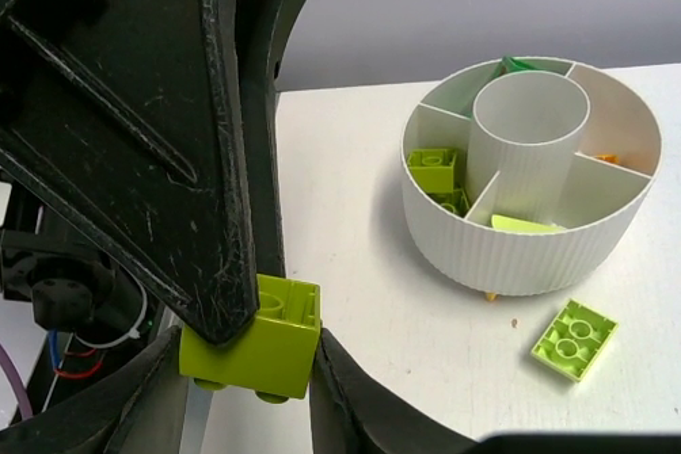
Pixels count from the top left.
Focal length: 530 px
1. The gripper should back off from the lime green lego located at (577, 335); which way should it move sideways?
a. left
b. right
a. left
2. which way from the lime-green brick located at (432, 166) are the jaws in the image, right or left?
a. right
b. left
b. left
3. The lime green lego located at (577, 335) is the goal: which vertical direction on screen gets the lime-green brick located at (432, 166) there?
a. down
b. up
a. down
